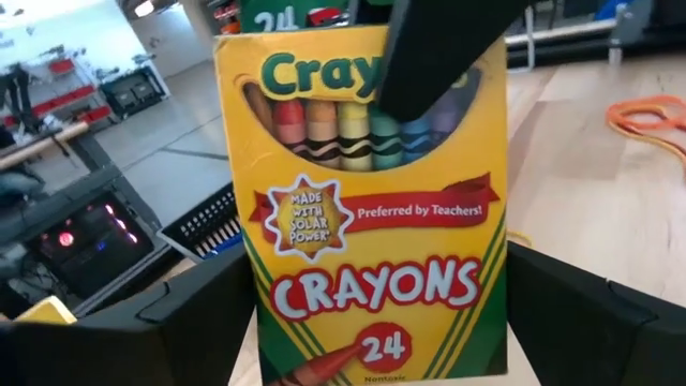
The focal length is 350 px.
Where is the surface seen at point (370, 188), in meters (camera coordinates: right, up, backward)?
(0.006, 0.002, -0.083)

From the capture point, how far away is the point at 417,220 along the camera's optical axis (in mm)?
84

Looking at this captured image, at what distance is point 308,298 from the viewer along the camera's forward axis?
88mm

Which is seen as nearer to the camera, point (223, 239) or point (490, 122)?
point (490, 122)

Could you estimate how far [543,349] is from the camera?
0.268 feet

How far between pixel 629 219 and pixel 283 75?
0.819 ft

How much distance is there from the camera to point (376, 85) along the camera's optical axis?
0.260 ft

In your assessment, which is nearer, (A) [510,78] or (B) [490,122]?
(B) [490,122]

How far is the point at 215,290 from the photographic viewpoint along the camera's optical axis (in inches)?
3.04

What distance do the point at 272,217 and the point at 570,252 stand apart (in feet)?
0.69

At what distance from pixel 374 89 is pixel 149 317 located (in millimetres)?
65

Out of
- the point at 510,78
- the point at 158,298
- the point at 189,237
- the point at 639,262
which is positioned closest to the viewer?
the point at 158,298

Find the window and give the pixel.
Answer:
(443, 120)

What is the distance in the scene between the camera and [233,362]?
0.286 feet

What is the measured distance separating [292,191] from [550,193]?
9.91 inches

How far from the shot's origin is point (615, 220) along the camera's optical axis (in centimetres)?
22.6

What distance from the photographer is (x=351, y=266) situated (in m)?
0.09

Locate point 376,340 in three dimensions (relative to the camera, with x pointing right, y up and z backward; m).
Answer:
(0.008, -0.037, -0.088)
